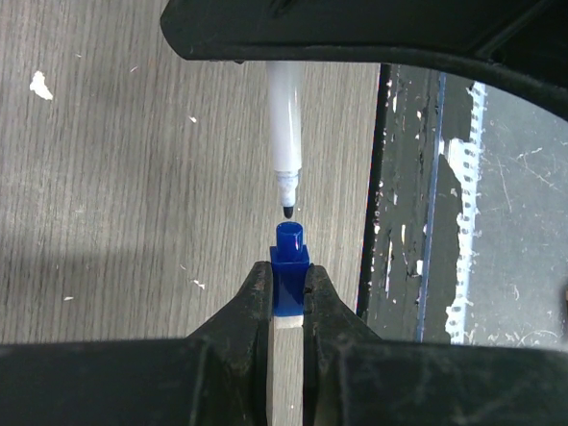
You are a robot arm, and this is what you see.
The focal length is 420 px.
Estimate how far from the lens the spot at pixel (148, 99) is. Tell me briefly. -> In this image, the depth of the spot at pixel (148, 99) is roughly 7.3 inches.
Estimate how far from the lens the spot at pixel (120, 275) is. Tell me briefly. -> In this image, the depth of the spot at pixel (120, 275) is roughly 7.1 inches.
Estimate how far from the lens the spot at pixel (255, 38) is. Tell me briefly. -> In this image, the depth of the spot at pixel (255, 38) is roughly 4.0 inches.
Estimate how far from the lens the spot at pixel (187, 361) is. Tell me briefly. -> In this image, the depth of the spot at pixel (187, 361) is roughly 1.3 inches.
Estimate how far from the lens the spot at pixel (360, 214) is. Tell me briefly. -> In this image, the depth of the spot at pixel (360, 214) is roughly 10.7 inches.
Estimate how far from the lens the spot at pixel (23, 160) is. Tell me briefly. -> In this image, the depth of the spot at pixel (23, 160) is roughly 6.2 inches.
